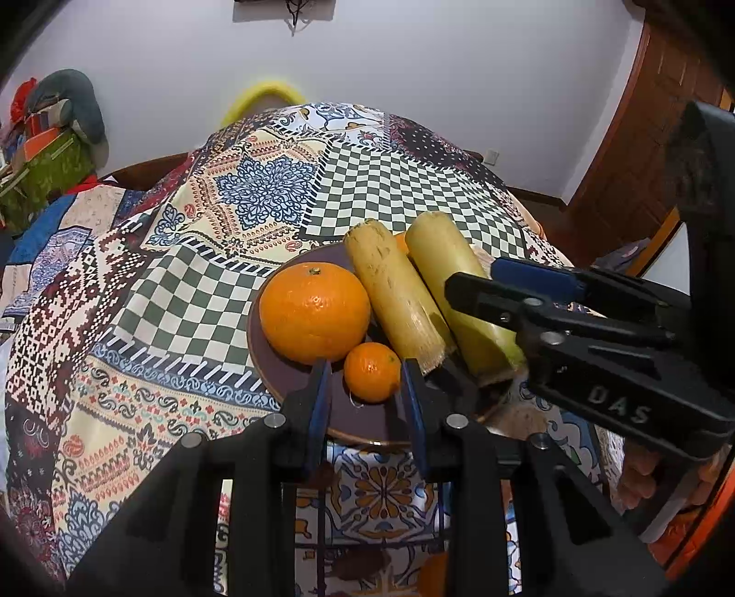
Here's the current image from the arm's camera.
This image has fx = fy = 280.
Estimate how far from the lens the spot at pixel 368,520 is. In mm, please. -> 115 mm.
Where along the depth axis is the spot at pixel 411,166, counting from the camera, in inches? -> The depth is 15.2 in.
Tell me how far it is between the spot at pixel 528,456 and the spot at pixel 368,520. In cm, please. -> approx 10.4 cm
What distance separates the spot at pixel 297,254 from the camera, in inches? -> Estimated at 10.1 in.
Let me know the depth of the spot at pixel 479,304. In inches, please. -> About 4.4 in.
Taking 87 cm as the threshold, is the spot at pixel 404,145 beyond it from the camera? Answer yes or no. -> No
